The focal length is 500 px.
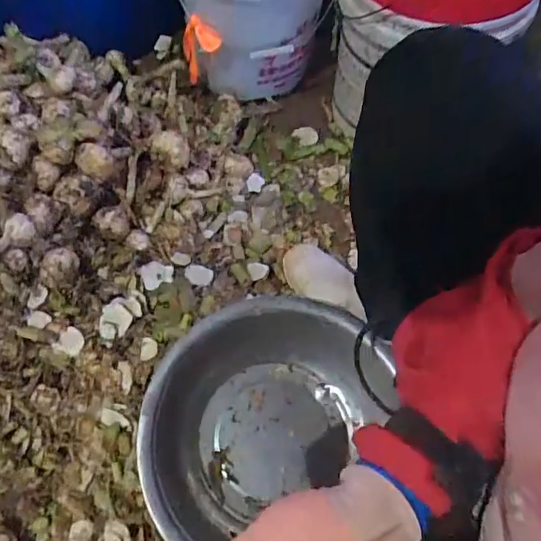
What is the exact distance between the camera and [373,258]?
0.66m

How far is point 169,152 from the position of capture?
71.0 centimetres

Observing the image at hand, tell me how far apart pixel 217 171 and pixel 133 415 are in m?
0.40

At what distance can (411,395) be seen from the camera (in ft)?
1.26

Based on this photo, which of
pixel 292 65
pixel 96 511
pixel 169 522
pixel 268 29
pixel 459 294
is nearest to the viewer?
pixel 459 294

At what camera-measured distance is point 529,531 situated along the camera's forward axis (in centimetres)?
29.8

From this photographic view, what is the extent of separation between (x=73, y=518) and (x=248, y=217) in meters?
0.48

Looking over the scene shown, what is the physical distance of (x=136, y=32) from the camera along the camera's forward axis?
39.49 inches

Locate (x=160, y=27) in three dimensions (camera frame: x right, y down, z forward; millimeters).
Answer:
(-217, -473, 966)

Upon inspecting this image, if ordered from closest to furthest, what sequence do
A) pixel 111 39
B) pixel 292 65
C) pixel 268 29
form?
1. pixel 268 29
2. pixel 292 65
3. pixel 111 39

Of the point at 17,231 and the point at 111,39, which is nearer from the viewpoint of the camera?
the point at 17,231

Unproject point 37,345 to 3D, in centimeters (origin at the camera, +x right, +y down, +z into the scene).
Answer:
(-30.6, 9.9, 62.6)

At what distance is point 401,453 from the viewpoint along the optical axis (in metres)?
0.38

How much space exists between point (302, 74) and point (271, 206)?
0.903ft

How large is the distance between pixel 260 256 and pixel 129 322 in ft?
0.76

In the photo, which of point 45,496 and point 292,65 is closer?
point 45,496

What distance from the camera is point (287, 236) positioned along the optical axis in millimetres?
804

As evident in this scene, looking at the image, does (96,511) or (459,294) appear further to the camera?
(96,511)

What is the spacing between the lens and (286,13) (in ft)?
2.50

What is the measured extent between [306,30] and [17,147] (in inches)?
19.13

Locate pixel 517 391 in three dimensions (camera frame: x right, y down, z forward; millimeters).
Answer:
(153, 77, 330)

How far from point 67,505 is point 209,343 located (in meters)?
0.27

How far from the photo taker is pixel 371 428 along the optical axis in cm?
39.2
